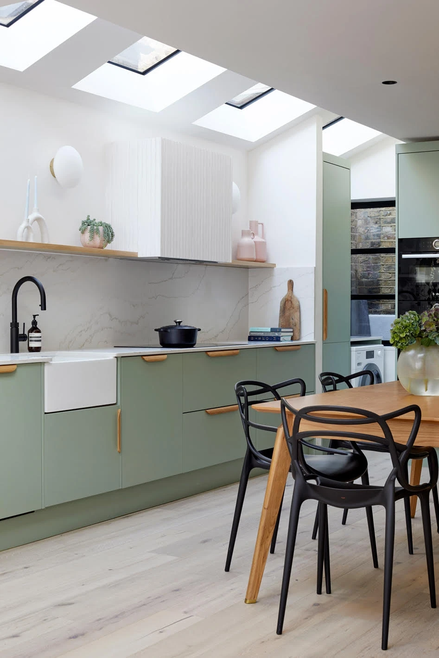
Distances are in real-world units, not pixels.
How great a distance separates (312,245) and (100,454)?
266 centimetres

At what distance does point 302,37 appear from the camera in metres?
3.38

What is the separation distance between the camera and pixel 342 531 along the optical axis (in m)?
3.79

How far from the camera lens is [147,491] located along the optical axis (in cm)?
427

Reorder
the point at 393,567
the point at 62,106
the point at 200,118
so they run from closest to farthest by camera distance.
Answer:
the point at 393,567 < the point at 62,106 < the point at 200,118

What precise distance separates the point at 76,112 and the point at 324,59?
5.39 ft

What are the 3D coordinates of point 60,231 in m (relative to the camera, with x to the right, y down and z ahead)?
(-0.95, -0.58, 4.44)

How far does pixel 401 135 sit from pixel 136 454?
10.1ft

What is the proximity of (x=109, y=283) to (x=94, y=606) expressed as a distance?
2.42 m

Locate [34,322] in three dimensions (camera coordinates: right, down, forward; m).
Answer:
(-1.02, -0.03, 4.12)

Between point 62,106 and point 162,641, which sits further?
point 62,106

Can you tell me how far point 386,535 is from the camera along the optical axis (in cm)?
240

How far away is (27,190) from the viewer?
4199 millimetres

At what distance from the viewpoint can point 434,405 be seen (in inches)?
115

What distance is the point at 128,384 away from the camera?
13.3 feet

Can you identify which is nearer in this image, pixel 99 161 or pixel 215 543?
pixel 215 543

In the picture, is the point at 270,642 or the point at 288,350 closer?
the point at 270,642

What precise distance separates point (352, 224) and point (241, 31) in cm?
428

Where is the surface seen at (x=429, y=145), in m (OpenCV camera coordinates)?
(1.56, -1.37, 5.57)

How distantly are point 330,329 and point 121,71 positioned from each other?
2.56 meters

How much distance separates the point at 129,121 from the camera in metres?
4.95

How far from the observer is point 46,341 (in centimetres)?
438

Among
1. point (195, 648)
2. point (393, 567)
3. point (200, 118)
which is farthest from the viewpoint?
point (200, 118)
